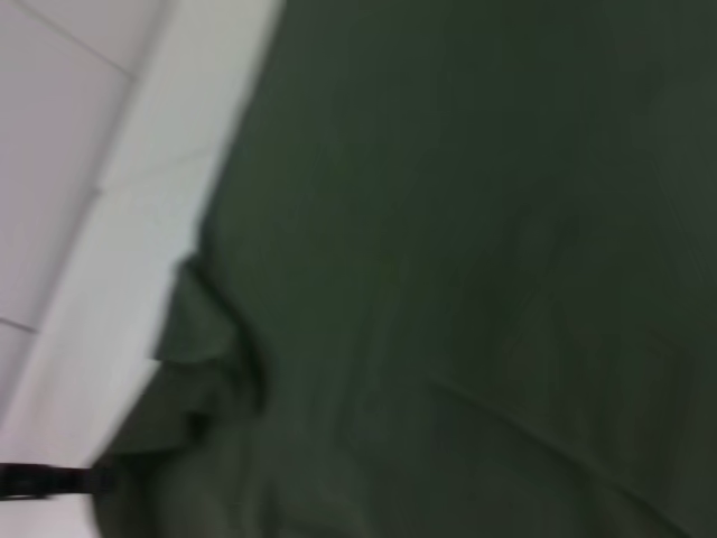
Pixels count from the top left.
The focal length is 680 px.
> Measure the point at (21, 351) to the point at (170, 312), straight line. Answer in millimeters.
It comes to 387 mm.
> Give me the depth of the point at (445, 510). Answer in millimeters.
I'd estimate 330 mm.
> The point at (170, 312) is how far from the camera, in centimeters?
Around 59.6 cm.
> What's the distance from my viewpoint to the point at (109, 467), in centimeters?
Depth: 55.0 cm.
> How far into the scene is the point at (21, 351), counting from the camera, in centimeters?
Looks like 86.9 cm.
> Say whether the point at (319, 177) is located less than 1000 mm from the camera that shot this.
yes
